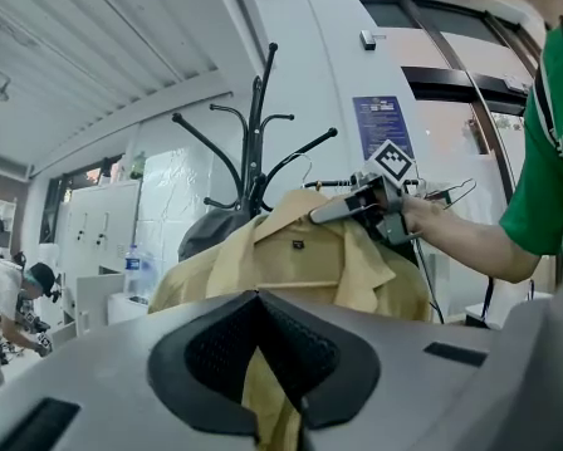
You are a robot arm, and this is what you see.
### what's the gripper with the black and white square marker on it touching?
the tan garment on a hanger

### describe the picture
A wide-angle view of a white room where someone in green reaches a marker-tagged gripper toward a tan garment on a hanger, with a black stand behind it and another person bending over at the left.

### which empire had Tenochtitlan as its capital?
Tenochtitlan was the capital of the Aztec Empire.

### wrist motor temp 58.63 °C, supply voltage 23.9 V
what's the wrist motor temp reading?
58.63 °C

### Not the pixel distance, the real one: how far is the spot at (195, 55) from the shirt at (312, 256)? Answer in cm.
Around 167.4 cm

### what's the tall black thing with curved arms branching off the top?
a coat rack

